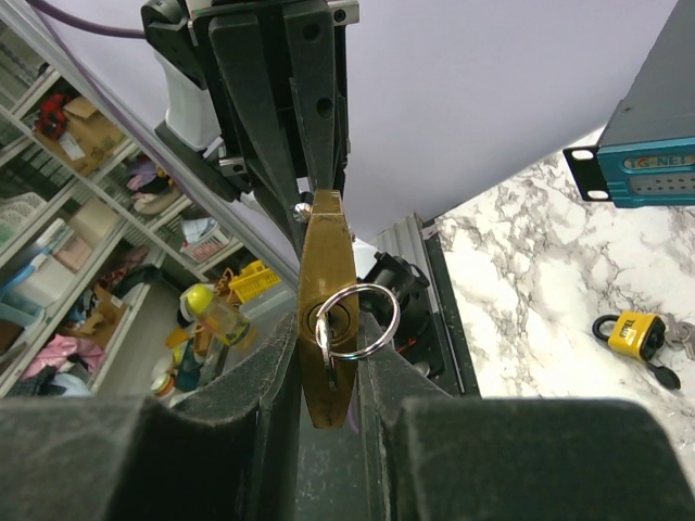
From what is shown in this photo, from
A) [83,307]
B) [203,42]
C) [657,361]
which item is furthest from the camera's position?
[83,307]

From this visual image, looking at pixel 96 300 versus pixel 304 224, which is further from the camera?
pixel 96 300

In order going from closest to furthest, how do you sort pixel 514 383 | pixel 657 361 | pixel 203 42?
pixel 203 42 → pixel 657 361 → pixel 514 383

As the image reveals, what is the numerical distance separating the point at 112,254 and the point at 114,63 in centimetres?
230.1

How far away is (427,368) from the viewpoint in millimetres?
600

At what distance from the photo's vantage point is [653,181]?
22.2 cm

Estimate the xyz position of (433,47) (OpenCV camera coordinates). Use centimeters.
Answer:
(13.5, -34.9, 68.6)

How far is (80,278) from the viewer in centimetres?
211.6

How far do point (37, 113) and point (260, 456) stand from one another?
2.586 m

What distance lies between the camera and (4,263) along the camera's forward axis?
6.038 ft

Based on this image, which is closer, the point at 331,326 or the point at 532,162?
the point at 331,326

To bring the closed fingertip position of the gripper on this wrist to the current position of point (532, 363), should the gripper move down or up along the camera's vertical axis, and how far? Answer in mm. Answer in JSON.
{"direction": "down", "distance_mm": 102}

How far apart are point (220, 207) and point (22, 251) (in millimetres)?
1734

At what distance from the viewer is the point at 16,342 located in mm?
1846

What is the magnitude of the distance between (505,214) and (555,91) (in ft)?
0.764

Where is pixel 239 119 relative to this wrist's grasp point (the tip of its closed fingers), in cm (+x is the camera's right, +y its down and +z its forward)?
(-4.9, -9.1, 6.3)

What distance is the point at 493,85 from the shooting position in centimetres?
72.3

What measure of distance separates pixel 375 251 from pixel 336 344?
0.464m

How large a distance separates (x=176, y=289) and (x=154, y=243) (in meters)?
0.390

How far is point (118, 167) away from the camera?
2.327m

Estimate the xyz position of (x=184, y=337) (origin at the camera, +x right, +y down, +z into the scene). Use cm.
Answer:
(-108.7, 48.5, 277.8)

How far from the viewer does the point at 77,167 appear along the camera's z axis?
7.056ft

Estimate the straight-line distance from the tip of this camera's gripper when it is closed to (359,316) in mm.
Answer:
23

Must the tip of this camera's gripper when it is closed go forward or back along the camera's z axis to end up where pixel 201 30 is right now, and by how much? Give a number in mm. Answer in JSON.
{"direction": "forward", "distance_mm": 36}

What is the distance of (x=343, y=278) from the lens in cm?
12.8

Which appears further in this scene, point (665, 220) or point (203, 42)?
point (665, 220)

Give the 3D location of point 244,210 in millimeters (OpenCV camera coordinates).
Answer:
(-206, -103, 832)
